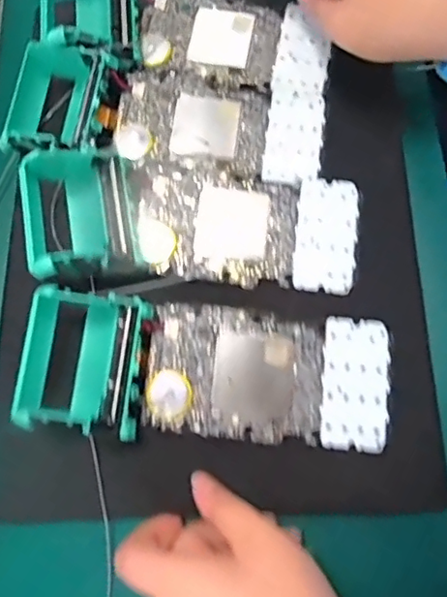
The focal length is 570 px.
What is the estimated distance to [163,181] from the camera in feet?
1.122

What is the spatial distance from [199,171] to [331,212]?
0.274 ft

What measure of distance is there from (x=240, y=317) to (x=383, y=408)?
0.295ft

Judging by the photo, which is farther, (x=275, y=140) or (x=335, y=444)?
(x=275, y=140)

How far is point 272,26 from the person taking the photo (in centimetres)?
37.1

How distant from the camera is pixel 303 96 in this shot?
36.1cm

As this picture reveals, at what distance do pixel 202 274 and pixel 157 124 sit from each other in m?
0.103

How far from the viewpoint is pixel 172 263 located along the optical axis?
1.103 ft

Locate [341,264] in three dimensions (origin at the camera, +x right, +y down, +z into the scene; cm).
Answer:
(6.8, -2.0, 33.1)

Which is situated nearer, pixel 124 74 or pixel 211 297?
pixel 211 297

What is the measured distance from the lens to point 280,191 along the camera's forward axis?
343mm

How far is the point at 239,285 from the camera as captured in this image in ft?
1.096

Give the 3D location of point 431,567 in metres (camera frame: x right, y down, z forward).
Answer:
(0.106, 0.136, 0.304)

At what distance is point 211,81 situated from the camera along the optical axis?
361mm

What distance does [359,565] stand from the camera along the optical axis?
0.303 metres

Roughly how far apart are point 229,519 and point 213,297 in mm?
114

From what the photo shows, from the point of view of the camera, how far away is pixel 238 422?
1.013 feet

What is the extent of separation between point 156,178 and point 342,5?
143mm

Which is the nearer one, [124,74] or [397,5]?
[397,5]

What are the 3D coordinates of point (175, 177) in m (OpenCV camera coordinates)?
(-0.029, -0.073, 0.342)

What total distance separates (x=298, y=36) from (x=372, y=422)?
0.816 feet
